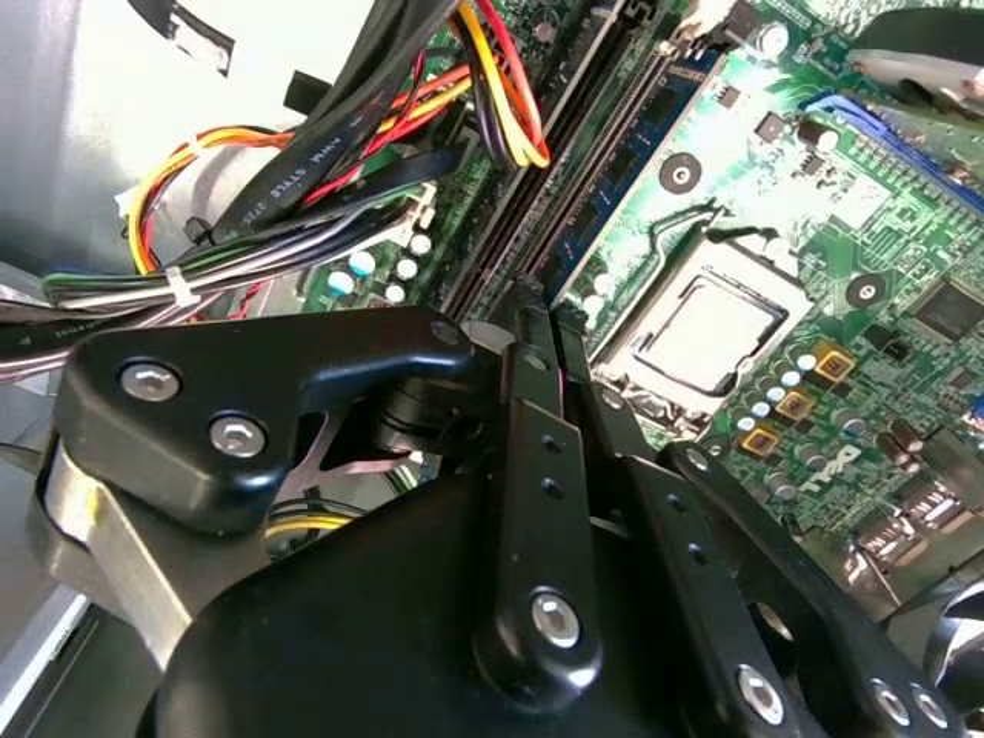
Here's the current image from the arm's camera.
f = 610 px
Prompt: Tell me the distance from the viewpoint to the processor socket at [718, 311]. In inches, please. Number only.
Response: 7.5

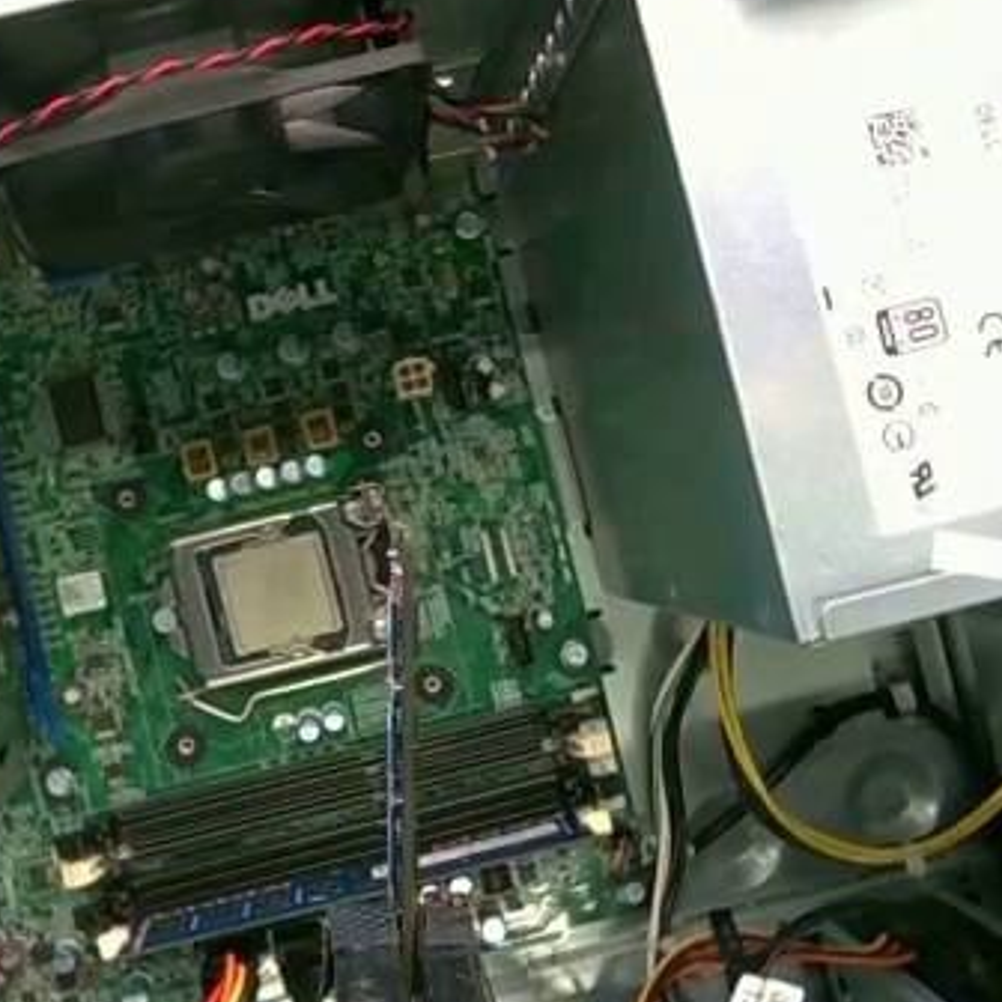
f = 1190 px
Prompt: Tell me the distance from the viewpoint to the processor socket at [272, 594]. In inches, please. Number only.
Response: 13.6

